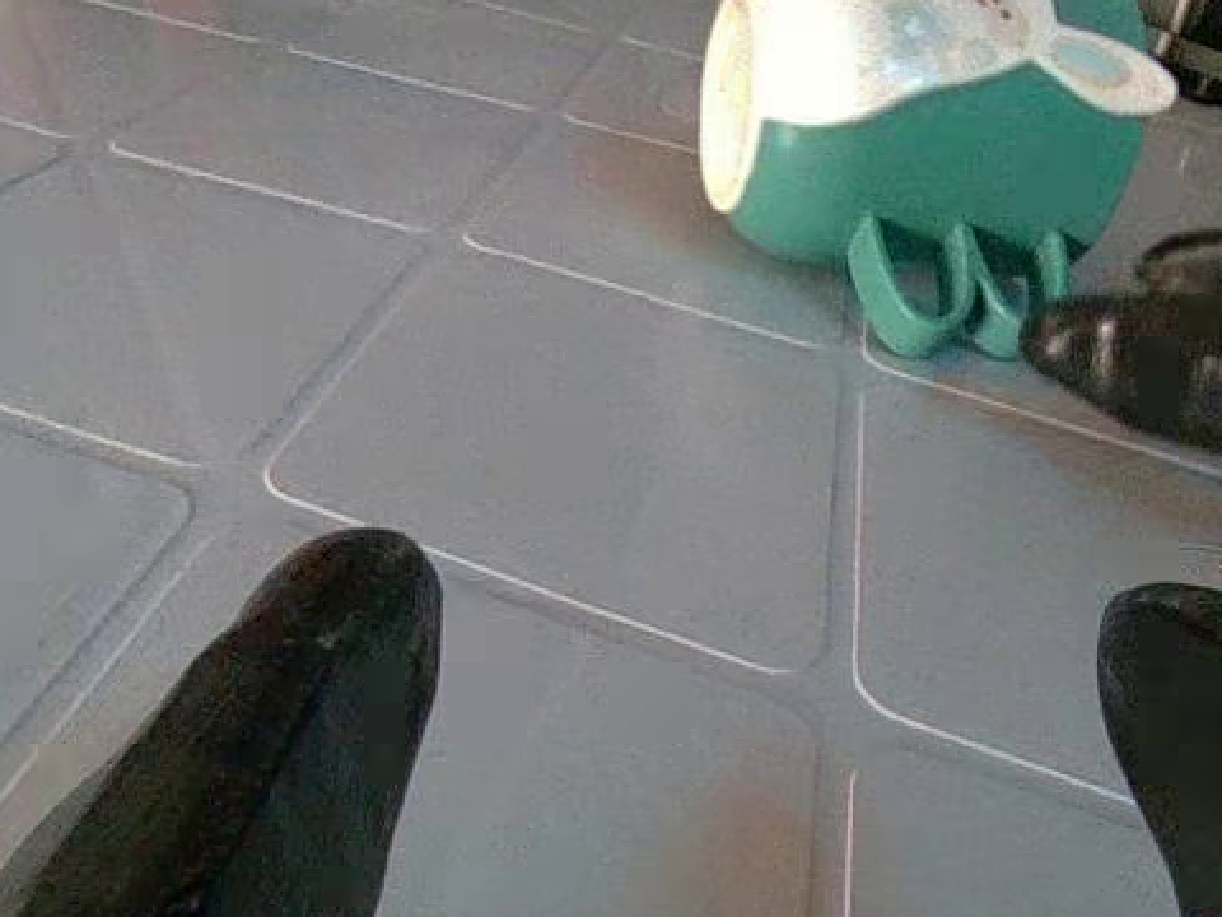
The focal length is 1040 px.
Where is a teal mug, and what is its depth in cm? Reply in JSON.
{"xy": [912, 100], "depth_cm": 23.3}
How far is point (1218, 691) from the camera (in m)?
0.083
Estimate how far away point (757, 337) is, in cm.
24.6
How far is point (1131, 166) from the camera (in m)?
0.243
